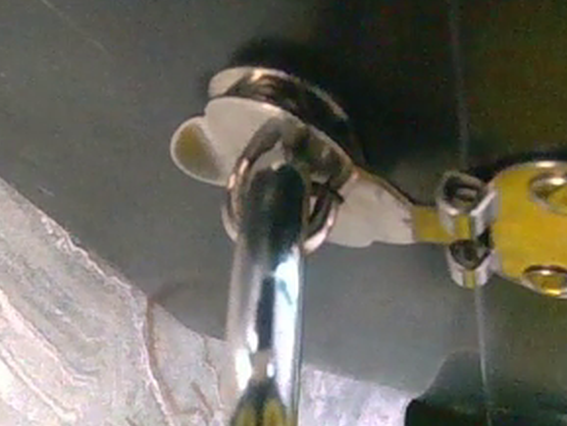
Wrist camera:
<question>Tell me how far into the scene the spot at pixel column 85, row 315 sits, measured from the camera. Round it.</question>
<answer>14 cm</answer>
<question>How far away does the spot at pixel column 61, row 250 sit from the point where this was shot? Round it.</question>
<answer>13 cm</answer>
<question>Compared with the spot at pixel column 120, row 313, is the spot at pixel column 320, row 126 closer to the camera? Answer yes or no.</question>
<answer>Yes</answer>
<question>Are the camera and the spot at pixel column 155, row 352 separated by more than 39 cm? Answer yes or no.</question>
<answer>No</answer>
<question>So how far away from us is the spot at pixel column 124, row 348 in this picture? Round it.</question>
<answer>16 cm</answer>
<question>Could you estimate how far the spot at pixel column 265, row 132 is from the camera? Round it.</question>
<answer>7 cm</answer>
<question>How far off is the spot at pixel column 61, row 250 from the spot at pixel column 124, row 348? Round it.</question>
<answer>3 cm</answer>
